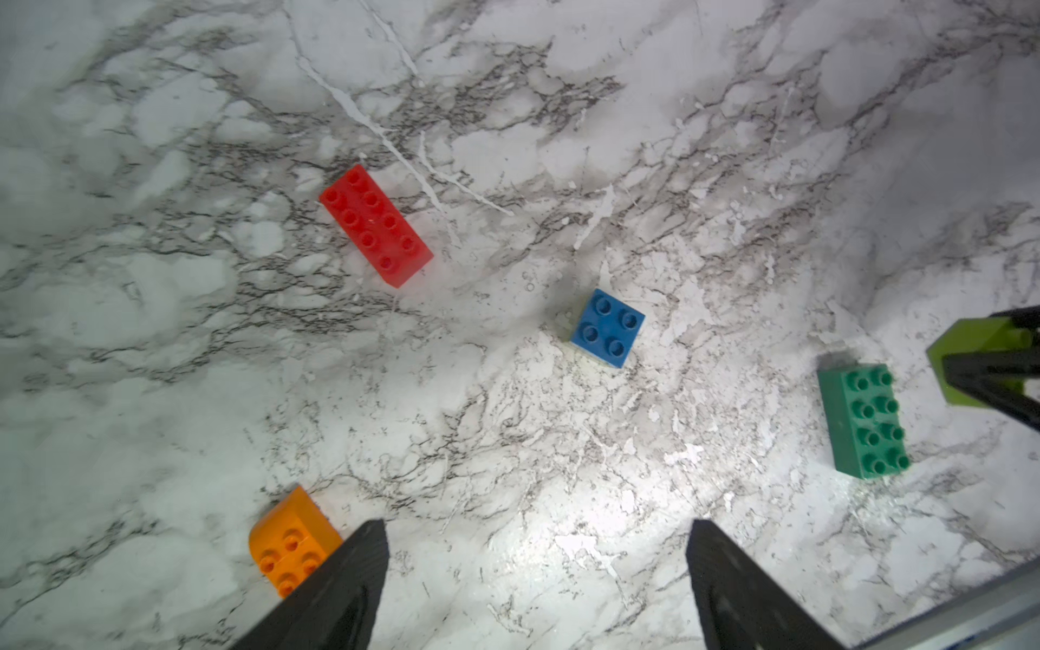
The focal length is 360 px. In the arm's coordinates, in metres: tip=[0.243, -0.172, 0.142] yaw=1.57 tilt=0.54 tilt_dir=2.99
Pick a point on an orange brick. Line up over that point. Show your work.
Orange brick: pixel (294, 538)
Where the gripper would land: (513, 432)
Gap right in the picture ≈ -0.122 m
Gap up in the picture ≈ -0.047 m
Picture right, in the arm's axes = (cos(yaw), sin(yaw)) = (cos(1.57), sin(1.57)) = (0.001, 1.000)
Picture up, in the arm's axes = (-sin(yaw), cos(yaw)) = (-1.000, 0.001)
Move = gap right · picture right + gap up · picture up = -0.122 · (0.001, 1.000) + (-0.047) · (-1.000, 0.001) = (0.047, -0.122) m
Target = tip + move = (0.243, -0.172) + (0.047, -0.122) = (0.290, -0.294) m
Length of the move = √(0.047² + (-0.122)²) = 0.131 m
Lined up to begin with (within 0.02 m)? 0.131 ≥ 0.02, so no
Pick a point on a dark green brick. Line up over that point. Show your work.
Dark green brick: pixel (861, 407)
Where the gripper would land: (513, 432)
Gap right in the picture ≈ 0.207 m
Gap up in the picture ≈ 0.015 m
Picture right, in the arm's axes = (cos(yaw), sin(yaw)) = (cos(1.57), sin(1.57)) = (0.001, 1.000)
Picture up, in the arm's axes = (-sin(yaw), cos(yaw)) = (-1.000, 0.001)
Move = gap right · picture right + gap up · picture up = 0.207 · (0.001, 1.000) + 0.015 · (-1.000, 0.001) = (-0.015, 0.207) m
Target = tip + move = (0.243, -0.172) + (-0.015, 0.207) = (0.228, 0.035) m
Length of the move = √((-0.015)² + 0.207²) = 0.208 m
Lined up to begin with (within 0.02 m)? 0.208 ≥ 0.02, so no
